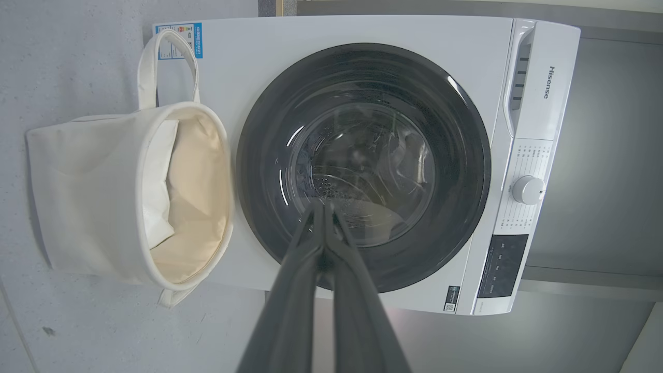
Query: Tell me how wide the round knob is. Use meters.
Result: 0.049
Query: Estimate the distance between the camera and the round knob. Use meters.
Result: 0.461
